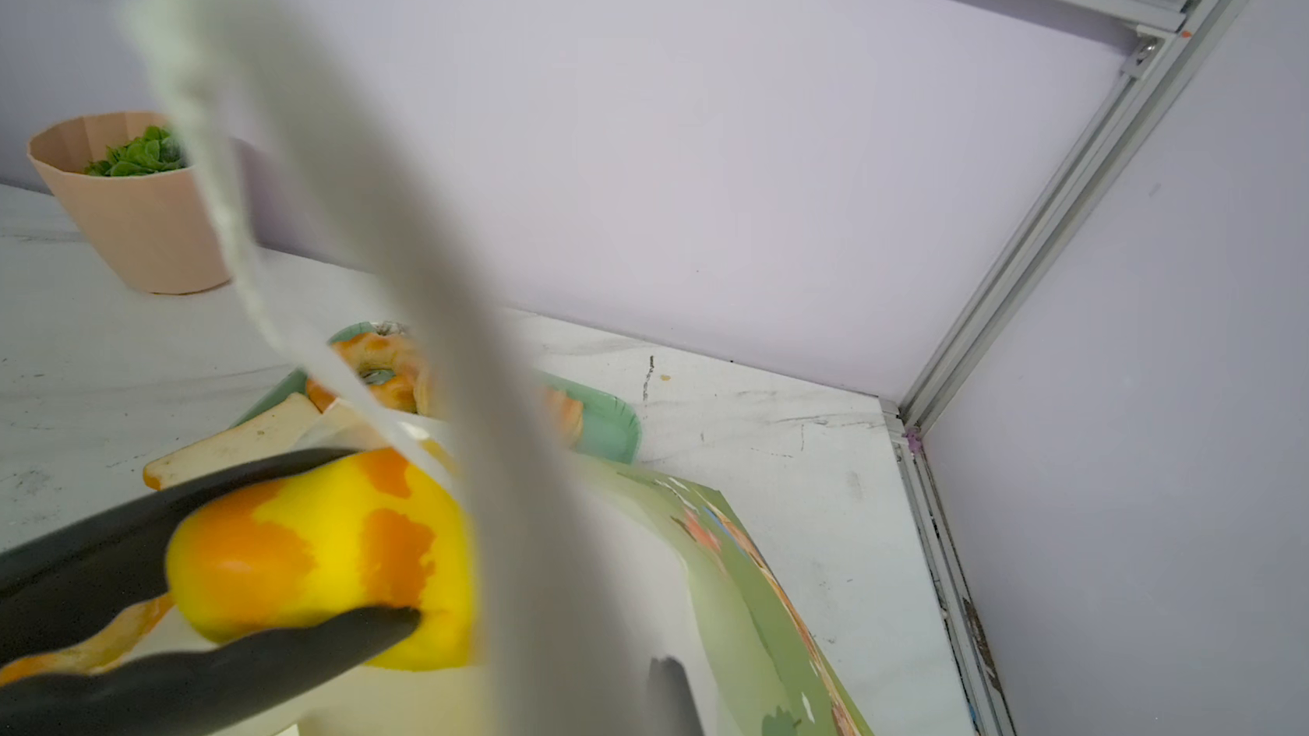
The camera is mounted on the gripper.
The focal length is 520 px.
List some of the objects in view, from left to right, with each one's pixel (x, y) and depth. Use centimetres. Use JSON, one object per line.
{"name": "green leafy plant", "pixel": [157, 150], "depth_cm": 46.4}
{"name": "green plastic tray", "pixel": [612, 430], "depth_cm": 50.2}

